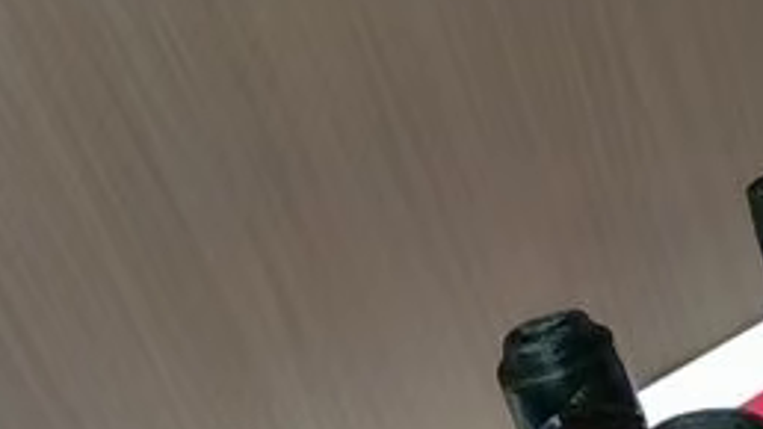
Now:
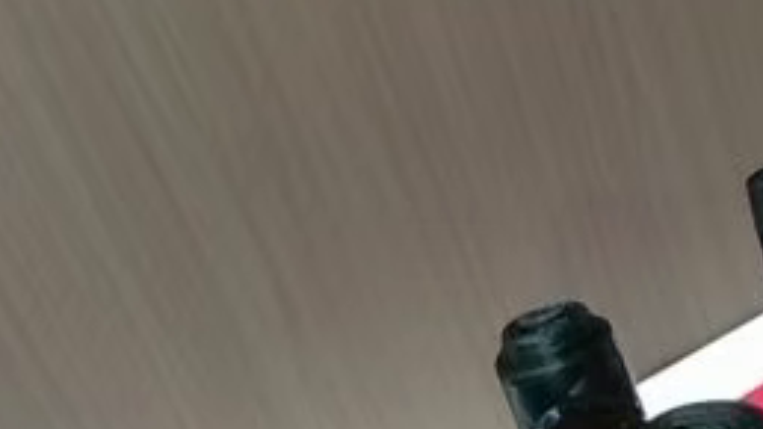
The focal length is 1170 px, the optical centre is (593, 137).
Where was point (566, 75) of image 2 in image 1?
[567, 81]
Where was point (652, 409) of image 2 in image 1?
[653, 417]
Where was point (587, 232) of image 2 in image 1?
[588, 237]
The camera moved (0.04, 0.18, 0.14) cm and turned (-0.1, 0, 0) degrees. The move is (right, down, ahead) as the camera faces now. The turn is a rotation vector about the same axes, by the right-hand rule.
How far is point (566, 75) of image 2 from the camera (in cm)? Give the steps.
Match in image 1: (567, 81)
Lens distortion: small
Without the rotation = (567, 81) rotated by (0.1, 0, 0) degrees = (567, 79)
Parallax in y = 79 − 75 = 4 px, too small to triangulate
Depth ≈ 60.1 cm
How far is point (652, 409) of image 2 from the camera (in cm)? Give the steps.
Match in image 1: (653, 417)
Lens distortion: small
Without the rotation = (653, 417) rotated by (0.1, 0, 0) degrees = (653, 415)
Parallax in y = 415 − 409 = 6 px, too small to triangulate
Depth ≈ 62.9 cm
